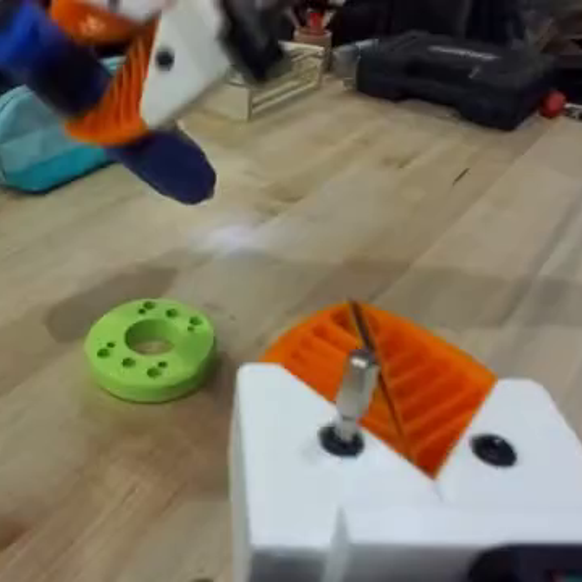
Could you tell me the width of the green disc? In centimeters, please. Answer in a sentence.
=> The green disc is roughly 8.6 centimeters across.
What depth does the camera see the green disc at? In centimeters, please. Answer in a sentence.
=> Looking through the camera, the green disc is about 42.4 centimeters away.
